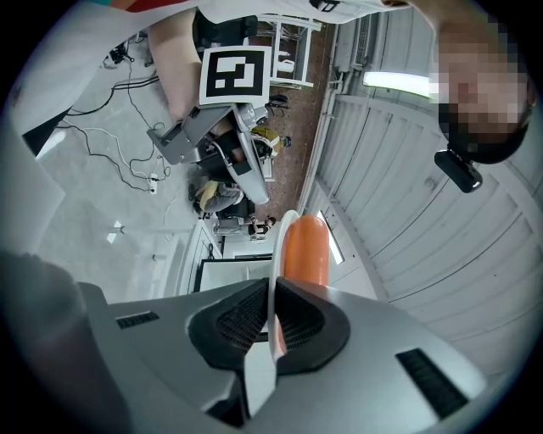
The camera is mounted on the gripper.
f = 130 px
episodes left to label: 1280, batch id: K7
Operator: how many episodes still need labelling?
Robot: 1280 episodes
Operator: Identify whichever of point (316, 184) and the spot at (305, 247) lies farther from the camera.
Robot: point (316, 184)
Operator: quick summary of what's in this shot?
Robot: A fisheye view of a gripper in a workshop-like room, with a thin white item and a rounded object at its jaws, a fiducial marker, cables on the floor and a person whose face is blurred.
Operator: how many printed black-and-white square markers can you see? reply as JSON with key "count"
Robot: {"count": 1}
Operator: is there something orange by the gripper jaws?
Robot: Yes, there's a rounded orange object right by the jaws.
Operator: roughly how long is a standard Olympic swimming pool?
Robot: A standard Olympic pool is 50 metres long.
